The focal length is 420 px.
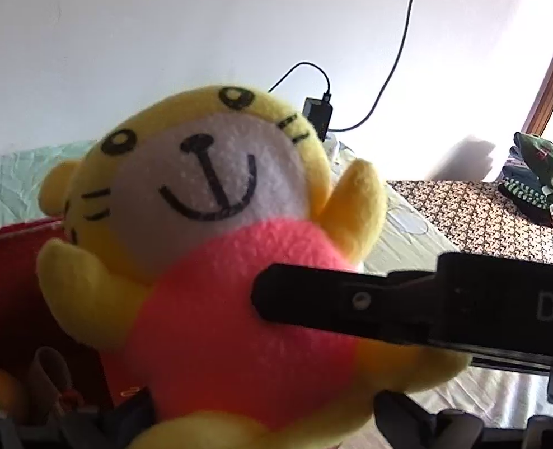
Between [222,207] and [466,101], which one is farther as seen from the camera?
[466,101]

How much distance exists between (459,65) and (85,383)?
3.382 ft

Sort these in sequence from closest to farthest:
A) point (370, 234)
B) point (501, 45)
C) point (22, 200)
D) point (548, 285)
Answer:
point (548, 285), point (370, 234), point (22, 200), point (501, 45)

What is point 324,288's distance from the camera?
11.5cm

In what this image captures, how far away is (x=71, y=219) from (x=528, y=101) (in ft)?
4.699

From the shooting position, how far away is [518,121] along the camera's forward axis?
1.206 m

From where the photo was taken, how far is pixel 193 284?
0.412 ft

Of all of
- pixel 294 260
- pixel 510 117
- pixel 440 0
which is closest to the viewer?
pixel 294 260

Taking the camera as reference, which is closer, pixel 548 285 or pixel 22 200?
pixel 548 285

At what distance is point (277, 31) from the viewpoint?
66.9 centimetres

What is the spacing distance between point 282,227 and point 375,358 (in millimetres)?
53

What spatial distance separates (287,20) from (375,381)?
2.206 feet

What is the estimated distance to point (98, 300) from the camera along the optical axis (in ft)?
0.401

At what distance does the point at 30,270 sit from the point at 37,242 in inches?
0.86

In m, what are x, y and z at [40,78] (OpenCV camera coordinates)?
(-0.337, -0.224, 0.510)

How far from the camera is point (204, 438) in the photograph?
104 millimetres

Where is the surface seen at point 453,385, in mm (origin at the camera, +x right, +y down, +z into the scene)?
(172, 150, 355)

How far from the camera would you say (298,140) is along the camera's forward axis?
15.5 cm

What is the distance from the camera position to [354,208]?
0.156m

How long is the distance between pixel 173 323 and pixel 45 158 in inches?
21.08

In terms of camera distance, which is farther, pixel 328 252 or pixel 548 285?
pixel 328 252

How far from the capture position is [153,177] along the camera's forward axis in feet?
0.437

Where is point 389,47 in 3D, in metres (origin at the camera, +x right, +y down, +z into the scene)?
(0.232, -0.379, 0.803)
